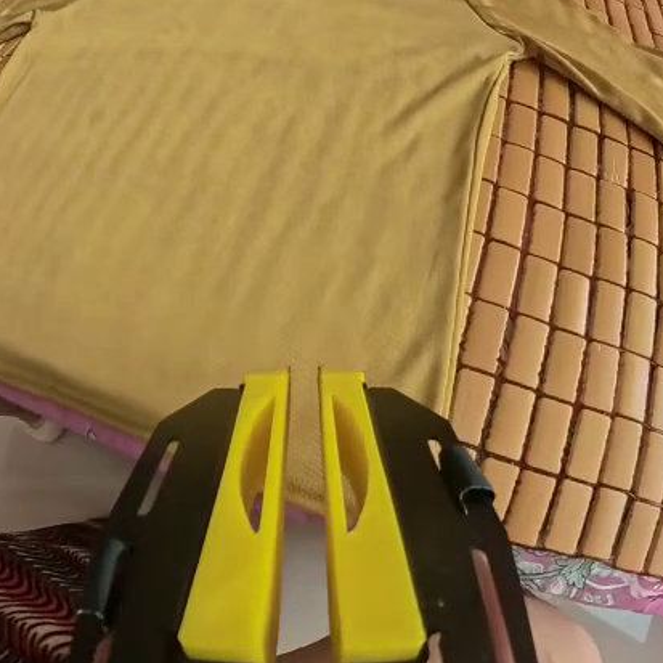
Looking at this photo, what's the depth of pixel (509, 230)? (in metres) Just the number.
0.244
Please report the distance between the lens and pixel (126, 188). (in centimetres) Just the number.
26.5
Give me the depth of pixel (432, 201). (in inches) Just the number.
9.8
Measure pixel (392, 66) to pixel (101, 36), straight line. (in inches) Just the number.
10.2
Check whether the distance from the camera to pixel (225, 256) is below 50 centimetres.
yes
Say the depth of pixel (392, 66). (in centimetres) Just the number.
28.7
